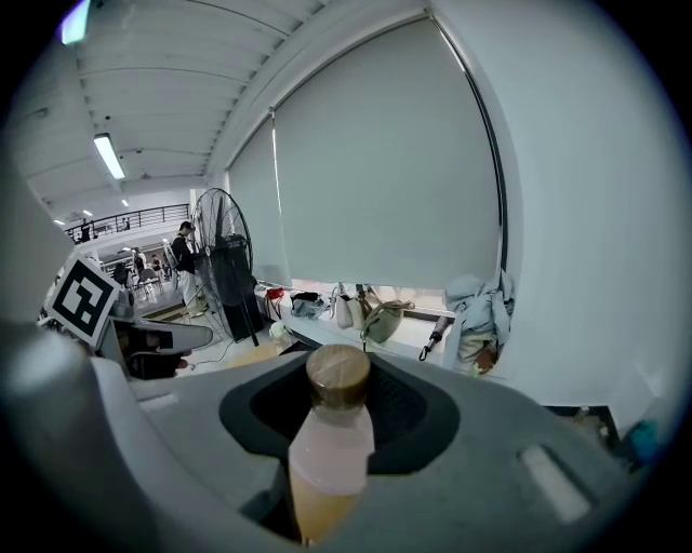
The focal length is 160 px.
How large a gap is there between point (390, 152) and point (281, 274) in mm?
1620

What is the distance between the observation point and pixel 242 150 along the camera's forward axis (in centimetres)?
185.5

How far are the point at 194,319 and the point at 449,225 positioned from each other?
3.681 m

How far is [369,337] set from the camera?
3.047 ft

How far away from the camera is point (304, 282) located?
1.663m

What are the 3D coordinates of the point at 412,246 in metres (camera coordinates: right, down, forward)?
(0.427, -0.160, 0.927)

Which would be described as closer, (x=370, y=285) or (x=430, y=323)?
(x=430, y=323)

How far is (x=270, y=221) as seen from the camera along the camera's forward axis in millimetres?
1734

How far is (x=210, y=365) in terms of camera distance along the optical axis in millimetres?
1221

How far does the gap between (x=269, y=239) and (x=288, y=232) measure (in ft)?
1.366

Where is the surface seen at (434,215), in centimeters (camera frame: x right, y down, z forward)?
(51.6, -32.2, 80.9)

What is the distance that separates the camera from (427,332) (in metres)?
0.902

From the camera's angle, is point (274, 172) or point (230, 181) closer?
point (274, 172)

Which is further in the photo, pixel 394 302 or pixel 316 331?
pixel 316 331

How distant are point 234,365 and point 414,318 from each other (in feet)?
3.779

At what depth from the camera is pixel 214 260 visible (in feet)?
2.966

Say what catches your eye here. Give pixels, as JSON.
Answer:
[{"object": "pale pink bottle", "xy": [331, 439]}]

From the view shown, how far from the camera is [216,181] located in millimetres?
2425
